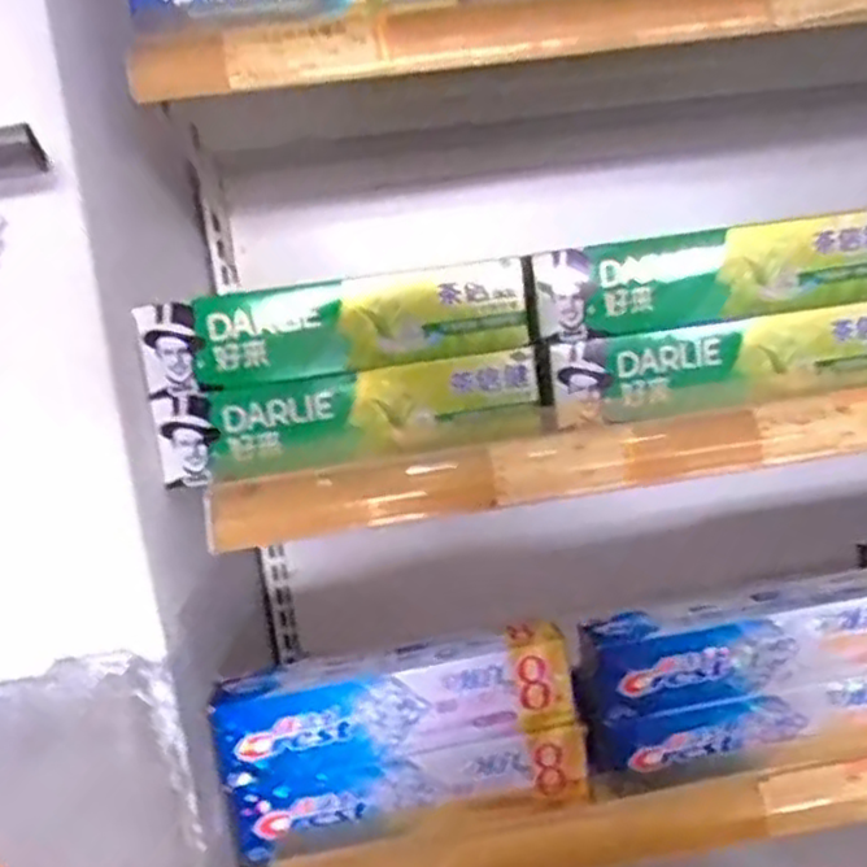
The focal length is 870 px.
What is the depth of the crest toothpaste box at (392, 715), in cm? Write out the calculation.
Edge pixels: (213, 739), (571, 671)
True span ≈ 24.1 cm
Span in the image = √((571 - 213)² + (739 - 671)²) = 364 px
Depth = focal length · true span / span in the image = 870 · 24.1 / 364 = 57.6 cm
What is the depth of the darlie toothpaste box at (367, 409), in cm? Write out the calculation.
Edge pixels: (157, 442), (538, 396)
True span ≈ 23.5 cm
Span in the image = √((538 - 157)² + (442 - 396)²) = 384 px
Depth = focal length · true span / span in the image = 870 · 23.5 / 384 = 53.2 cm
